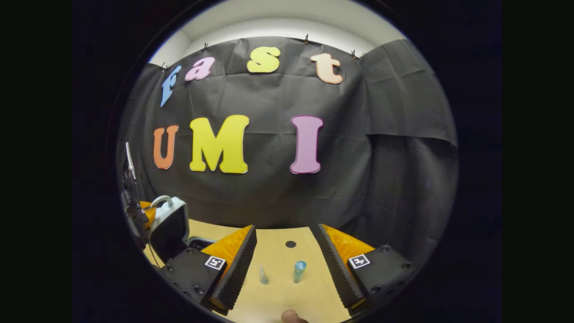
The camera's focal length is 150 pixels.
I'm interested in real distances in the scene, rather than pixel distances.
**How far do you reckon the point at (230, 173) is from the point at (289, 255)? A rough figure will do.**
Roughly 0.54 m.

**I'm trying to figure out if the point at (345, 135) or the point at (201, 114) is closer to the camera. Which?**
The point at (201, 114) is nearer the lens.

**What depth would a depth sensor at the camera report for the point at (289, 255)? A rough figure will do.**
The camera is 0.60 m from the point at (289, 255).

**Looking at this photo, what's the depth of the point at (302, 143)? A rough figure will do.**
Its depth is about 0.71 m.

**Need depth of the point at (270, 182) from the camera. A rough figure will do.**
That's 0.73 m.

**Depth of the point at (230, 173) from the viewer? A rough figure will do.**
That's 0.71 m.

